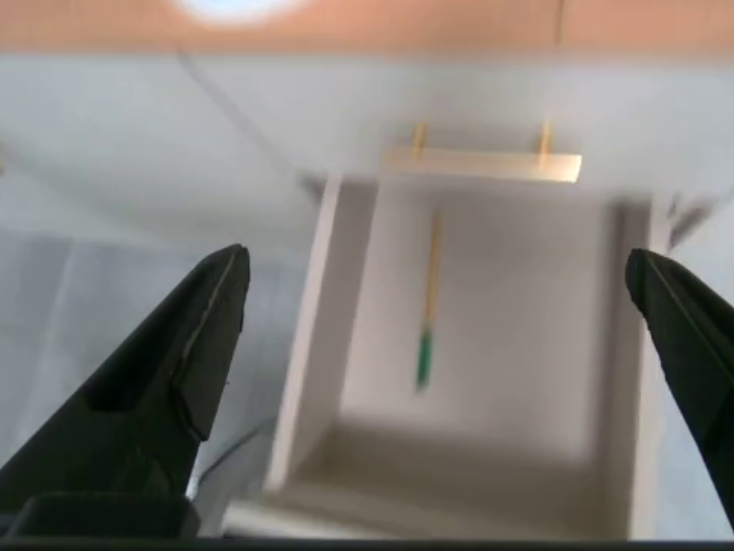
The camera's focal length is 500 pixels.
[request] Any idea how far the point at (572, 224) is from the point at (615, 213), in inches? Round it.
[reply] 2 in
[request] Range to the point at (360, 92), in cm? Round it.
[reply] 36 cm
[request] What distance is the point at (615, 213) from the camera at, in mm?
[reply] 585 mm
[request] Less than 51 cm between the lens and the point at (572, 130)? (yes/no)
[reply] Yes
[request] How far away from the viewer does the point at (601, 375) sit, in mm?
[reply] 564 mm
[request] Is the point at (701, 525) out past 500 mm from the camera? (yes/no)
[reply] Yes
